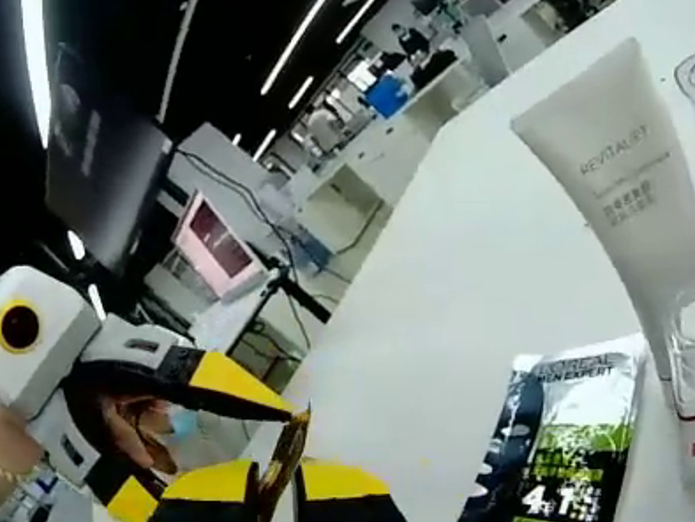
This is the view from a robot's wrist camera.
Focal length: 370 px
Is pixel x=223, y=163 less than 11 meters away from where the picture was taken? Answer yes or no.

Yes.

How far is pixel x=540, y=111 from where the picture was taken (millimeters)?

Roughly 109 millimeters.

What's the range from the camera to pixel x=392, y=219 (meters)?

Maybe 0.887 meters.

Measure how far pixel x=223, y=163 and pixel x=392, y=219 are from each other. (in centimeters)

435.1 centimeters

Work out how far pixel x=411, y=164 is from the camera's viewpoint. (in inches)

It's about 111.7 inches away.

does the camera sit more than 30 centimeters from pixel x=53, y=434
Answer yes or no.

No.

